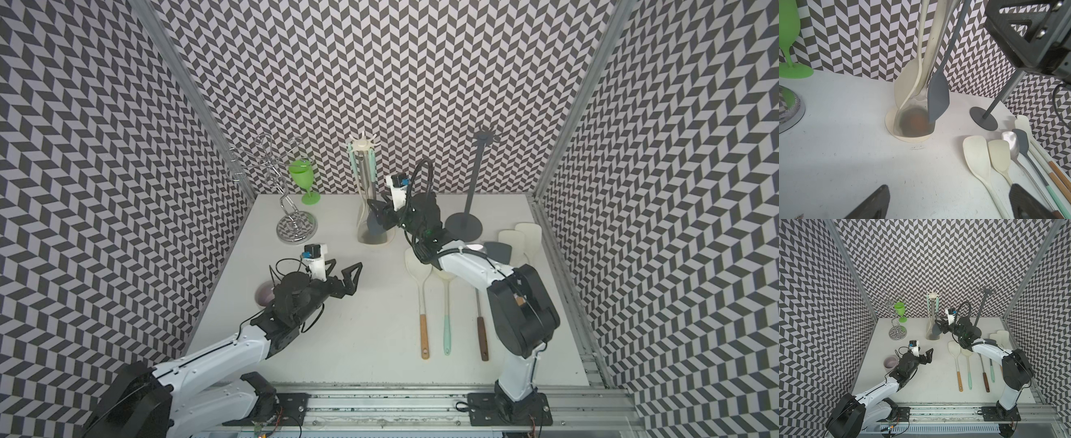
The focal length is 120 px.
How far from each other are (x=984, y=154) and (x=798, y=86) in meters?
0.528

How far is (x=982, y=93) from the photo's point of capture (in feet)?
2.264

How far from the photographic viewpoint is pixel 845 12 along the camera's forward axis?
0.370 metres

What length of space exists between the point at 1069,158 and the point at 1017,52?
27.23 inches

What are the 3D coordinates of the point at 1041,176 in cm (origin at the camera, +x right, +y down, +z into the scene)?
(38.7, 20.9, 34.4)

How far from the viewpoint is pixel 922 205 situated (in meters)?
0.233

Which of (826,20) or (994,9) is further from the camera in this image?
(826,20)

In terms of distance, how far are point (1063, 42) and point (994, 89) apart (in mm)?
659

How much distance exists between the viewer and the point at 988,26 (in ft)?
0.488

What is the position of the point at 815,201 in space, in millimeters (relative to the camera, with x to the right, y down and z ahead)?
(-169, 135, 211)

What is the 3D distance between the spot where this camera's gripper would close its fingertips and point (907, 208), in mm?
184

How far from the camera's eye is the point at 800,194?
215 mm

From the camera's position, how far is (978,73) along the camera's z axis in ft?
1.948

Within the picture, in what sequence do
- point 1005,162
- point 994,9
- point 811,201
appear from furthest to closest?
point 1005,162
point 811,201
point 994,9

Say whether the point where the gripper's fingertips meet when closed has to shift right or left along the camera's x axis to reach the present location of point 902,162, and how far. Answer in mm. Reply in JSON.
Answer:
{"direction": "left", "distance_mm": 62}

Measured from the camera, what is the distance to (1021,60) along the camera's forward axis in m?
0.134

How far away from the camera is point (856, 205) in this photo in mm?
215

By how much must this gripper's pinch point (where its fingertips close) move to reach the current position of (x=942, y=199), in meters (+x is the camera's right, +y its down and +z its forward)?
(0.024, 0.123, 0.157)

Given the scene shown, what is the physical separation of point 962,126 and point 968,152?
0.436ft

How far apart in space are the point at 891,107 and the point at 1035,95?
74.8 cm

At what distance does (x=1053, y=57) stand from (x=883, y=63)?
459mm

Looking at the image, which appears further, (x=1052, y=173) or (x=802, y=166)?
(x=1052, y=173)

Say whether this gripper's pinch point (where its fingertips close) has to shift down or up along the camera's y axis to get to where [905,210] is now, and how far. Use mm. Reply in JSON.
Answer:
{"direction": "down", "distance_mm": 118}

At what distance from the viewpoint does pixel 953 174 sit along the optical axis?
0.294m

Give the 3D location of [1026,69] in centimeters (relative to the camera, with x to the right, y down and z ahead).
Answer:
(12.1, -4.6, 13.2)

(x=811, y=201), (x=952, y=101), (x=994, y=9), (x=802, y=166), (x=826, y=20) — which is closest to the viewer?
(x=994, y=9)
